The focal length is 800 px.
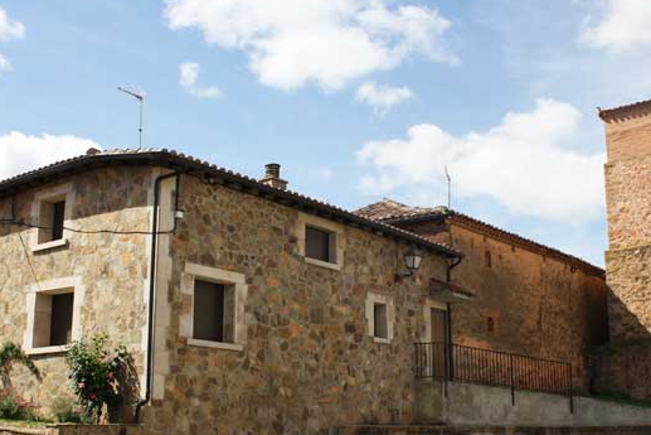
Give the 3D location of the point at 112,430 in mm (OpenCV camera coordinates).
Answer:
(-2728, 2730, 10293)

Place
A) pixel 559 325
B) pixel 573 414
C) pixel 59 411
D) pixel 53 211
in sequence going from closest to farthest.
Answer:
pixel 59 411 → pixel 53 211 → pixel 573 414 → pixel 559 325

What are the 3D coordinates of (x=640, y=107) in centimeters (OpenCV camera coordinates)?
(1015, -353, 2585)

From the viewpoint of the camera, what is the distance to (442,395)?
16.1 metres

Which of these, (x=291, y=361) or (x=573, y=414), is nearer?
(x=291, y=361)

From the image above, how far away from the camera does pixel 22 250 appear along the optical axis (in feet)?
45.3

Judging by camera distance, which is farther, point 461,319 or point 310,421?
point 461,319

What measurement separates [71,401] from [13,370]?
1972mm

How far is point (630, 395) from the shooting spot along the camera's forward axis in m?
24.9

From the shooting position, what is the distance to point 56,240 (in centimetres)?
1344

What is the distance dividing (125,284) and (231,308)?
1.74m

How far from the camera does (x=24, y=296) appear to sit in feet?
44.2

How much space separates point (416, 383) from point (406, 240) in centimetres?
298

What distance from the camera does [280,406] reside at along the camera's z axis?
13104 millimetres

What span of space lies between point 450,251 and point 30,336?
9.18 m

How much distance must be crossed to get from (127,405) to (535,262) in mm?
16006

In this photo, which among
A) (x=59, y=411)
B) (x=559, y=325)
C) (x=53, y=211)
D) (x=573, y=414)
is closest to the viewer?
(x=59, y=411)

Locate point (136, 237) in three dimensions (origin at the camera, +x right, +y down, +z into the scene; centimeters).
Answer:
(-277, 30, 1186)

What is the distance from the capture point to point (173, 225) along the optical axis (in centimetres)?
1181

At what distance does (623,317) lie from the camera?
25353 mm

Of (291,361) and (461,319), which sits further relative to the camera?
(461,319)

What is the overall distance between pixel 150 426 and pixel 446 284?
860cm

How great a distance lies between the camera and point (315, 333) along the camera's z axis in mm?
14122
